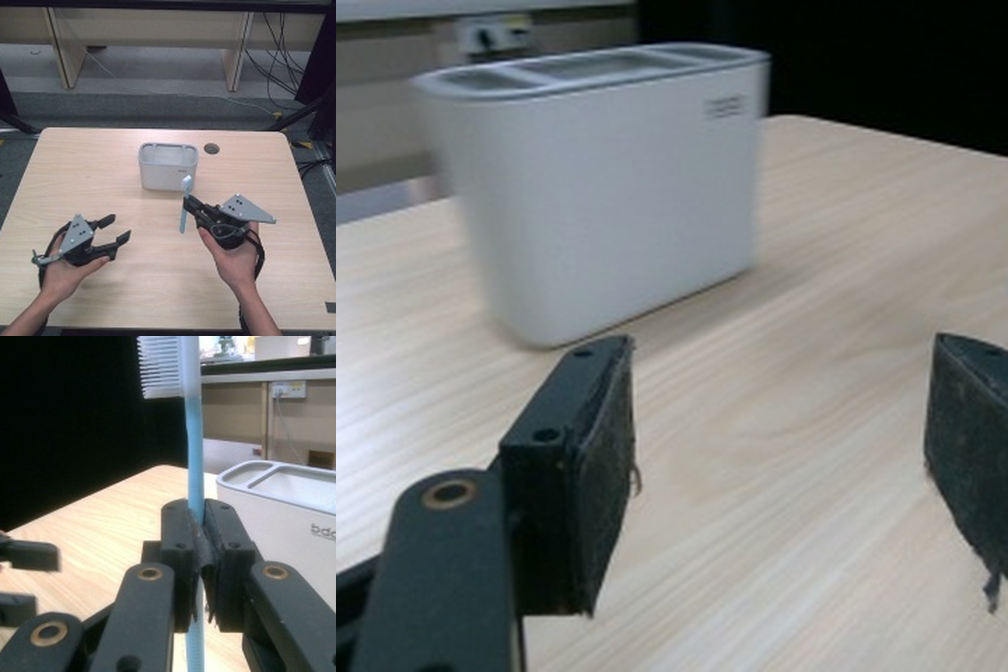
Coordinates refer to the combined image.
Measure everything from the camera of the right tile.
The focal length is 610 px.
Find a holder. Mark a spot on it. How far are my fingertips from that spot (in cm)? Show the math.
Where the fingertips would meet: pixel (785, 376), depth ~ 11.4 cm
Holder: pixel (603, 197), depth ~ 25.5 cm
Forward = object depth - fingertip depth = 25.5 - 11.4 = 14.1 cm
Right of the fingertips ~ -6.4 cm
Down from the fingertips ~ -6.6 cm
Total distance = sqrt(forward**2 + right**2 + down**2) = sqrt(14.1**2 + (-6.4)**2 + (-6.6)**2) = 16.8 cm
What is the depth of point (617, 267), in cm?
27.8
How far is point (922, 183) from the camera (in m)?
0.48
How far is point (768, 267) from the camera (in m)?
0.35
